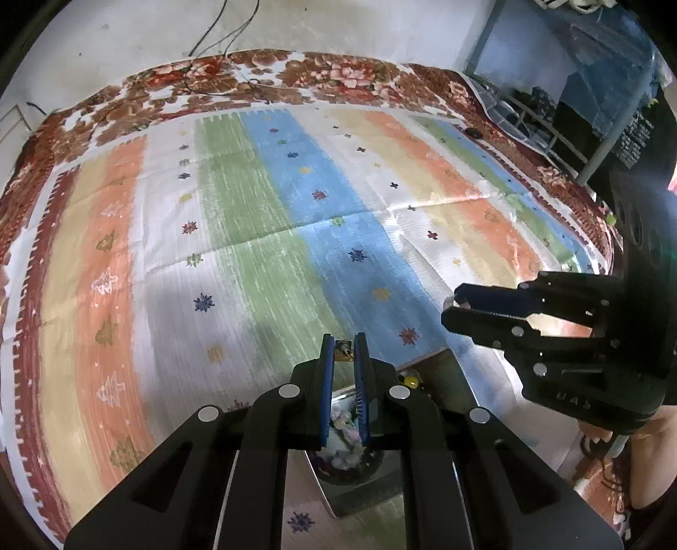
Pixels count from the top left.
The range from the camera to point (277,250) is 30.2 cm.
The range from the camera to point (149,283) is 23.7 cm.
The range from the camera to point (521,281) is 37.2 cm.
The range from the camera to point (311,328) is 26.3 cm.
